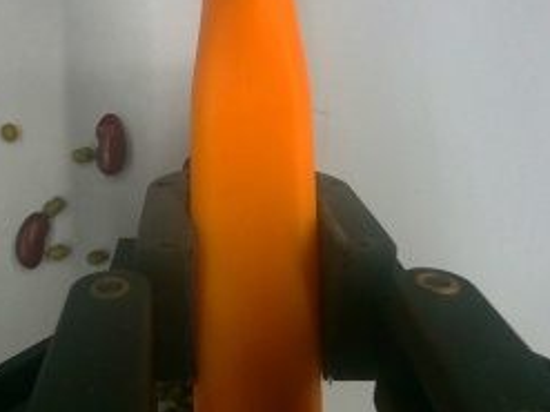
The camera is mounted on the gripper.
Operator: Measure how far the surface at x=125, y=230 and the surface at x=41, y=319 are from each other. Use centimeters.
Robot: 3 centimeters
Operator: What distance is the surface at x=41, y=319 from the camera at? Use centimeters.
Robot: 12 centimeters
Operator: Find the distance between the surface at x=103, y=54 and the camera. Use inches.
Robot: 5 inches
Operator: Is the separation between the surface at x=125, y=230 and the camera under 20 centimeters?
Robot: Yes
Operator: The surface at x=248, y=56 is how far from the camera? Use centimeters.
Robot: 8 centimeters
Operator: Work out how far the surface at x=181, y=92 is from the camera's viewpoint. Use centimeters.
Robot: 14 centimeters
